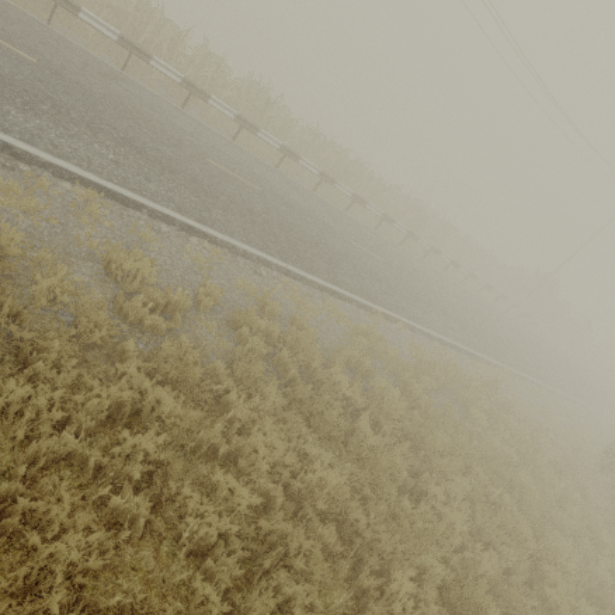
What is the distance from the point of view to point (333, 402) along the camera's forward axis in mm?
7490

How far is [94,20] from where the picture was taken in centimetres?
1229

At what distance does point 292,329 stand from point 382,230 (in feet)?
53.7

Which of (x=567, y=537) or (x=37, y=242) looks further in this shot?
(x=567, y=537)

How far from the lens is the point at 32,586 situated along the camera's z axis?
332 cm

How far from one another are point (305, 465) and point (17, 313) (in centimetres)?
394

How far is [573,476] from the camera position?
41.9 ft

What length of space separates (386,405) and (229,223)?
16.9ft

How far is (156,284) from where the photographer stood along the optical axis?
22.8 feet

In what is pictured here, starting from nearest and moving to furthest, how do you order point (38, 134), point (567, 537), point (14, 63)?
point (38, 134) < point (14, 63) < point (567, 537)

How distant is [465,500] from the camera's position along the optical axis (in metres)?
8.26

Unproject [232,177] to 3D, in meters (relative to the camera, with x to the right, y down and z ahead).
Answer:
(-2.03, -3.51, 12.22)

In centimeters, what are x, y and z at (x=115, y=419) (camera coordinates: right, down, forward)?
(-213, 125, 496)

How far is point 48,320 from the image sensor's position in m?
5.08

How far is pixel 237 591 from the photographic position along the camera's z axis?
442cm

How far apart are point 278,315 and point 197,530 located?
499cm

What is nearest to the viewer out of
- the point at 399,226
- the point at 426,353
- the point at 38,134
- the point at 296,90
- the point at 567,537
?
the point at 38,134

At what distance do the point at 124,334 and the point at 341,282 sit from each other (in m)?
7.25

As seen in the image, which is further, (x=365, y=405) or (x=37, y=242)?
(x=365, y=405)

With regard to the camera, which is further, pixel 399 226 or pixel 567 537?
pixel 399 226

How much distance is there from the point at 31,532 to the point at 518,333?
2631 centimetres

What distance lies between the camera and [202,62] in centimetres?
1743
